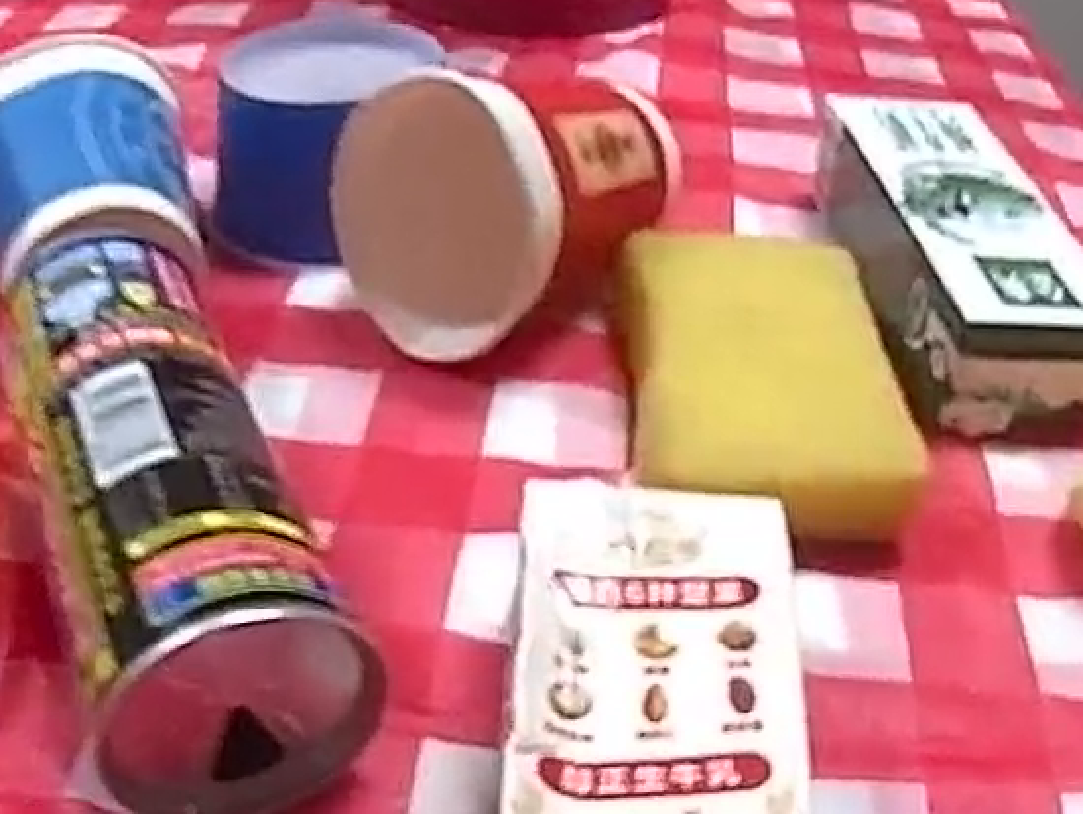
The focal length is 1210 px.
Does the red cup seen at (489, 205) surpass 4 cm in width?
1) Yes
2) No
1
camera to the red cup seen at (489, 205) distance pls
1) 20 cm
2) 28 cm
2
